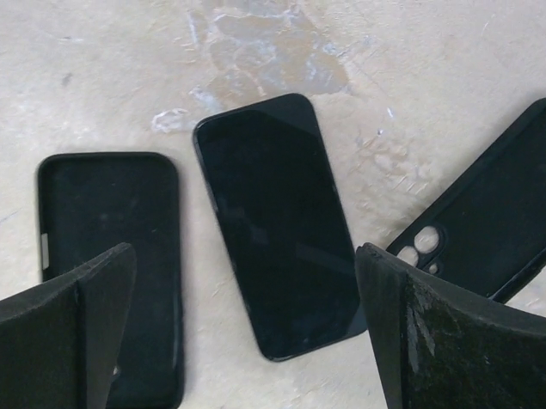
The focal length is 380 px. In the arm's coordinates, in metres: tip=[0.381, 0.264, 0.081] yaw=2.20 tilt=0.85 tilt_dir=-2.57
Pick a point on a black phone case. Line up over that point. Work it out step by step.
Black phone case: at (524, 198)
Spot straight below the gripper: (238, 234)
Error right in the image: about 0.178 m
Error up in the image: about 0.020 m
Image right, in the arm's axes = (cos(yaw), sin(yaw)) = (cos(2.20), sin(2.20)) = (-0.589, 0.808)
Image up, in the arm's axes = (-sin(yaw), cos(yaw)) = (-0.808, -0.589)
Move = error right * image right + error up * image up = 0.178 * (-0.589, 0.808) + 0.020 * (-0.808, -0.589) = (-0.121, 0.132) m
New position = tip + move = (0.381, 0.264) + (-0.121, 0.132) = (0.260, 0.396) m
Length of the move = sqrt((-0.121)^2 + 0.132^2) = 0.179 m
Lined up before the move (within 0.02 m)? 0.179 >= 0.02, so no
